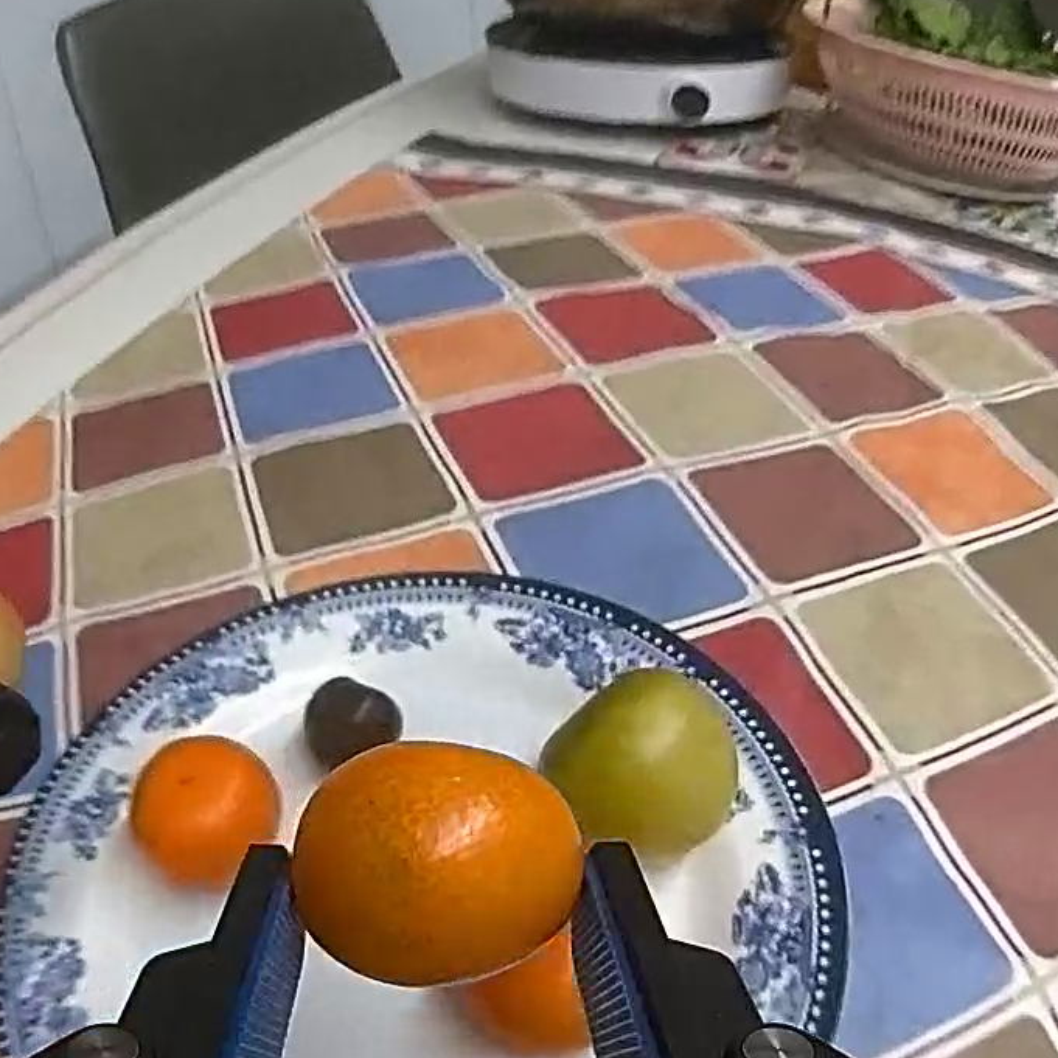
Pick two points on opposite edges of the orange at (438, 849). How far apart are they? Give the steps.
Real span ≈ 3.1 cm
Opposite edges: (422, 987), (452, 744)
Span in the image = √((452 - 422)² + (987 - 744)²) = 245 px
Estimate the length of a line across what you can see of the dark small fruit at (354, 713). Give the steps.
Real span ≈ 2.6 cm
Opposite edges: (304, 738), (389, 697)
Span in the image = √((389 - 304)² + (738 - 697)²) = 94 px
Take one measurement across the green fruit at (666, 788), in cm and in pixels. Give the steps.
Real span ≈ 4.4 cm
Opposite edges: (596, 695), (706, 840)
Span in the image = √((706 - 596)² + (840 - 695)²) = 182 px
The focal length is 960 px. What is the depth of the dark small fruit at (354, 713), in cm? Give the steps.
Distance from the camera = focal length · real span / span in the image = 960 · 2.6 / 94 = 26.6 cm
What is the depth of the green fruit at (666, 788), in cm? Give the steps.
Distance from the camera = focal length · real span / span in the image = 960 · 4.4 / 182 = 23.2 cm
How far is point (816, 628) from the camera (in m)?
0.294
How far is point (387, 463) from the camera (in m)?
0.374
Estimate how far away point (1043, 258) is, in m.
0.486
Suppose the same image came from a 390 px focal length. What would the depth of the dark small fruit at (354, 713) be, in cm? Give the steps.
Distance from the camera = focal length · real span / span in the image = 390 · 2.6 / 94 = 10.8 cm
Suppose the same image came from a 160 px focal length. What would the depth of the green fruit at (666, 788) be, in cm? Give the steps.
Distance from the camera = focal length · real span / span in the image = 160 · 4.4 / 182 = 3.9 cm
